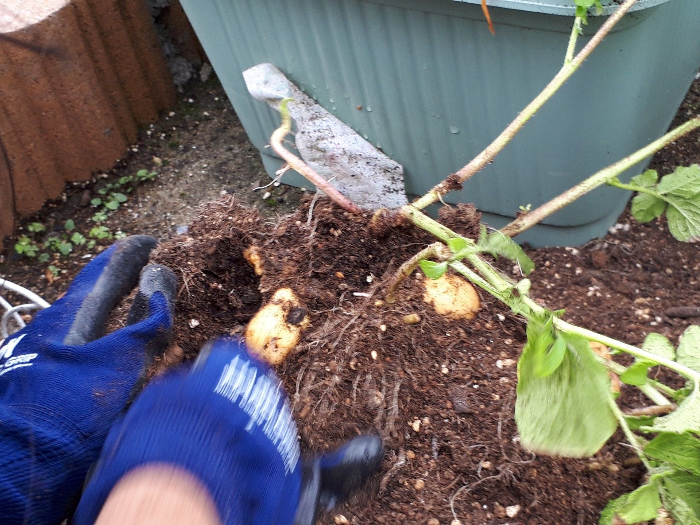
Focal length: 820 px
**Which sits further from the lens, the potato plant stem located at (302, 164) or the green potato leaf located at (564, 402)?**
The potato plant stem.

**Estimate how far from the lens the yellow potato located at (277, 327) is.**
About 70.6 cm.

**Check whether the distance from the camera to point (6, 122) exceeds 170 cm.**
No.

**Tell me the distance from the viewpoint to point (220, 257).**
About 78.4 cm.

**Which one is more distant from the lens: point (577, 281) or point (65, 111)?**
Point (65, 111).

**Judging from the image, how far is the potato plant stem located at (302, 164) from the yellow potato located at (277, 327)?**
About 14.7 cm.

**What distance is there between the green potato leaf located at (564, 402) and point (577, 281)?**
About 26.6 cm.

